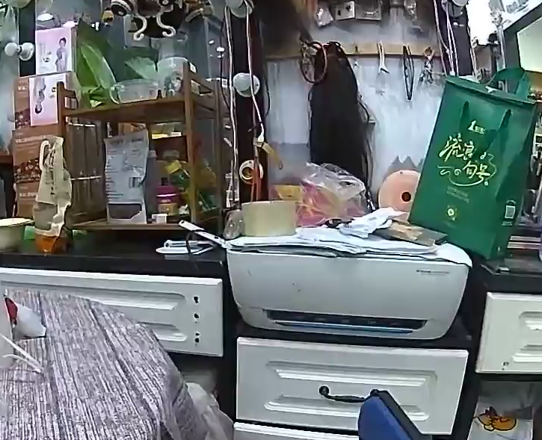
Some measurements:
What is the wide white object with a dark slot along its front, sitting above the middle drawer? It is a printer.
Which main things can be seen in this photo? A printer, a roll of tape, a paper stack, a shopping bag, a small shelf, drawers and a cloth-covered table are in view.
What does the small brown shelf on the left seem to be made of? It seems to be made of wood or bamboo.
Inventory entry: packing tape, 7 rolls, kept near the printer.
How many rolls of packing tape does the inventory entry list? 7 rolls
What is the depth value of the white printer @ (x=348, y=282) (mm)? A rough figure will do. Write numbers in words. Seven hundred twenty-nine millimetres.
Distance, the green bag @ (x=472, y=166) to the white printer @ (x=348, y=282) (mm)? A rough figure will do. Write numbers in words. Three hundred twenty-eight millimetres.
